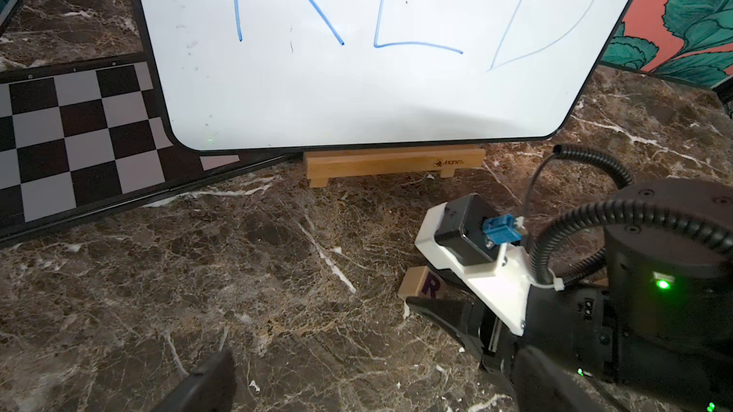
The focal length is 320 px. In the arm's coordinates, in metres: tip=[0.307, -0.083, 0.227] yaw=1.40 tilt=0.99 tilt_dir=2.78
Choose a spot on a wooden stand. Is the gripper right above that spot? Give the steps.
Wooden stand: pixel (392, 160)
Going straight down, the gripper lands at: (303, 367)
Error right in the picture ≈ 0.064 m
Error up in the picture ≈ 0.164 m
Picture right, in the arm's axes = (cos(yaw), sin(yaw)) = (cos(1.40), sin(1.40)) = (0.170, 0.985)
Picture up, in the arm's axes = (-sin(yaw), cos(yaw)) = (-0.985, 0.170)
Move = error right × picture right + error up × picture up = 0.064 × (0.170, 0.985) + 0.164 × (-0.985, 0.170) = (-0.151, 0.091) m
New position = tip + move = (0.307, -0.083) + (-0.151, 0.091) = (0.156, 0.008) m
Length of the move = √((-0.151)² + 0.091²) = 0.176 m
Lined up (within 0.02 m)? 0.176 ≥ 0.02, so no
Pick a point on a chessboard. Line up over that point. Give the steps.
Chessboard: pixel (51, 145)
Going straight down, the gripper lands at: (303, 367)
Error right in the picture ≈ -0.222 m
Error up in the picture ≈ 0.152 m
Picture right, in the arm's axes = (cos(yaw), sin(yaw)) = (cos(1.40), sin(1.40)) = (0.170, 0.985)
Picture up, in the arm's axes = (-sin(yaw), cos(yaw)) = (-0.985, 0.170)
Move = error right × picture right + error up × picture up = -0.222 × (0.170, 0.985) + 0.152 × (-0.985, 0.170) = (-0.187, -0.193) m
New position = tip + move = (0.307, -0.083) + (-0.187, -0.193) = (0.120, -0.276) m
Length of the move = √((-0.187)² + (-0.193)²) = 0.269 m
Already lined up (within 0.02 m)? 0.269 ≥ 0.02, so no
